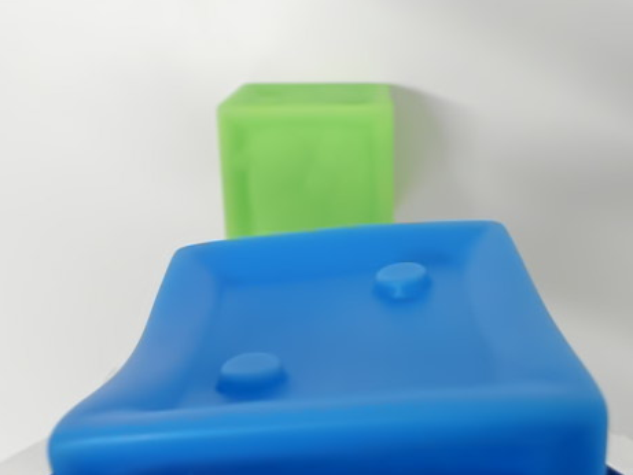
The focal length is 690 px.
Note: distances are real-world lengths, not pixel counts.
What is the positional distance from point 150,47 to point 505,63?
131 millimetres

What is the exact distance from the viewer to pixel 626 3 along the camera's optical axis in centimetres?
24.1

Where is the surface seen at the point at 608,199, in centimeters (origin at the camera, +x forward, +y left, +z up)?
(26.4, -11.3, 1.5)

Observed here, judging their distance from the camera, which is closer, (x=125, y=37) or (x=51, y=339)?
(x=125, y=37)

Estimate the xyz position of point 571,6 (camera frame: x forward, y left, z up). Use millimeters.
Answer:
(242, -92, 83)

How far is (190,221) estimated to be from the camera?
278mm

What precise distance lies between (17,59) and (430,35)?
0.500 ft

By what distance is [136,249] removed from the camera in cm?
28.3

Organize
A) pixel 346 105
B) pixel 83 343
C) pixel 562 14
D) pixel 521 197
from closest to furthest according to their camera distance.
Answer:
pixel 346 105 < pixel 562 14 < pixel 521 197 < pixel 83 343

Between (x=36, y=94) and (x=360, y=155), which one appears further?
(x=36, y=94)

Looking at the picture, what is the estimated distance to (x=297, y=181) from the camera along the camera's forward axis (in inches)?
8.58

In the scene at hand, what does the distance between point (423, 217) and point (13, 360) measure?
0.594ft

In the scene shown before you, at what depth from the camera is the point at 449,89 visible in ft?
0.835

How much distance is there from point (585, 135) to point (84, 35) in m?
0.190

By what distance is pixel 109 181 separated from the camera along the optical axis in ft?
0.903

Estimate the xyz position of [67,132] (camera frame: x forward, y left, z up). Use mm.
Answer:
(270, 94, 40)

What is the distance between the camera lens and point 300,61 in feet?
0.838

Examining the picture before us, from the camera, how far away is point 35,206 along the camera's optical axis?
28.0 cm

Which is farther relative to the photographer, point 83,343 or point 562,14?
point 83,343

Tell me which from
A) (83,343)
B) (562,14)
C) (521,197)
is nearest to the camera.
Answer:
(562,14)

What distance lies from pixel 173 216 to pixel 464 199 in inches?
4.51

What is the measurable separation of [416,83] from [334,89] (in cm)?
3.5

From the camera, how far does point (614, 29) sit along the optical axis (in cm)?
24.4
